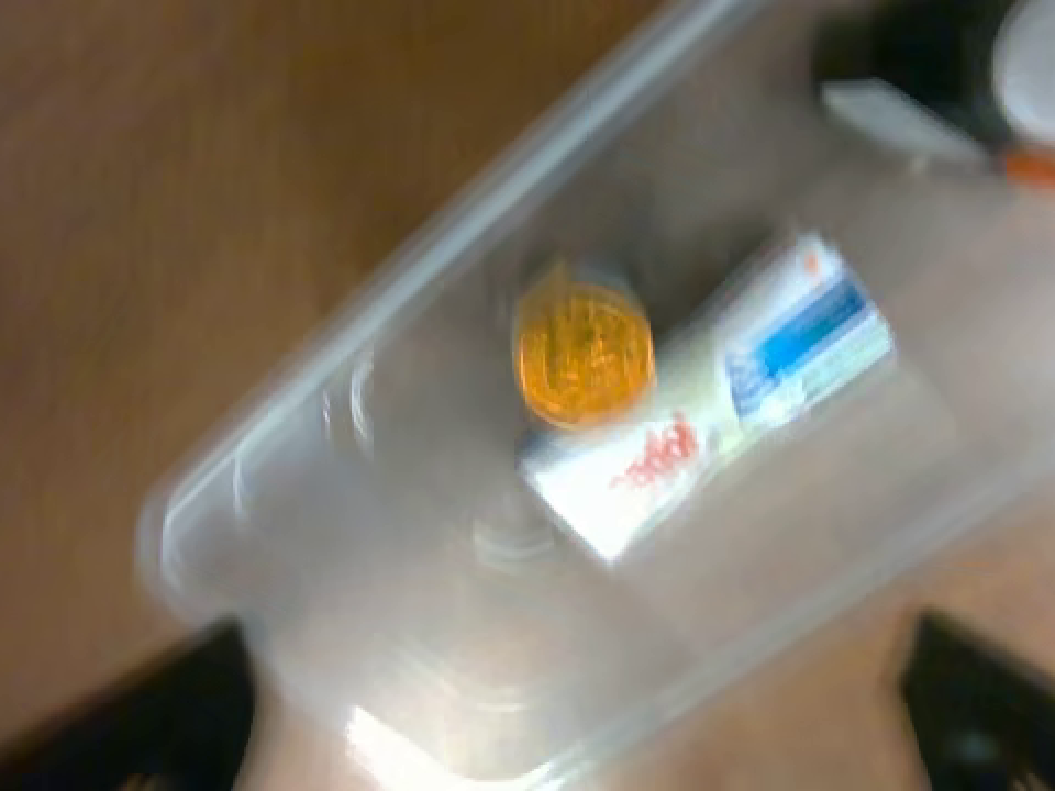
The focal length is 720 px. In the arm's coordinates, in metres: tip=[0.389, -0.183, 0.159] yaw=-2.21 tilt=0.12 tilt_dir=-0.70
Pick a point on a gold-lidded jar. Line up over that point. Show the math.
Gold-lidded jar: at (581, 343)
Where the gripper would land: (581, 378)
Error right in the image ≈ 0.000 m
Error up in the image ≈ 0.010 m
Image right, in the arm's axes = (cos(yaw), sin(yaw)) = (cos(-2.21), sin(-2.21)) = (-0.597, -0.803)
Image up, in the arm's axes = (-sin(yaw), cos(yaw)) = (0.803, -0.597)
Move = error right × image right + error up × image up = 0.000 × (-0.597, -0.803) + 0.010 × (0.803, -0.597) = (0.008, -0.006) m
Goal = tip + move = (0.389, -0.183) + (0.008, -0.006) = (0.397, -0.189) m
Length of the move = √(0.008² + (-0.006)²) = 0.010 m
Already lined up (within 0.02 m)? 0.010 < 0.02, so yes
